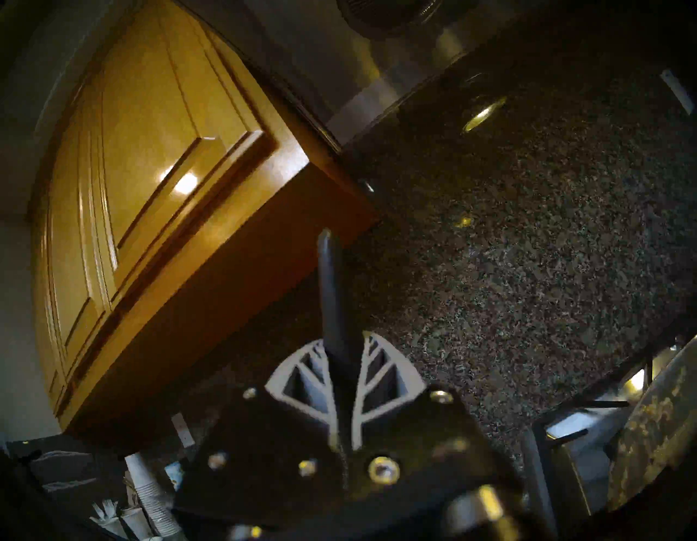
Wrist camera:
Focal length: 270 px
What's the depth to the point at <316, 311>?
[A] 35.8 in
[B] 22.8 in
[B] 22.8 in
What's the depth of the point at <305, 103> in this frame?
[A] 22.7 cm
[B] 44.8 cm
[B] 44.8 cm
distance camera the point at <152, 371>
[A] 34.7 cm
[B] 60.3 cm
[B] 60.3 cm
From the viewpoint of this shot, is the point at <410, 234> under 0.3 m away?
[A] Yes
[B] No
[B] No
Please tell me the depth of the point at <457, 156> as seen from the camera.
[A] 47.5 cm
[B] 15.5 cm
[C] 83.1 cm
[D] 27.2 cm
[A] 47.5 cm
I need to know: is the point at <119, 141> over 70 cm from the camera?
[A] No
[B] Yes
[A] No
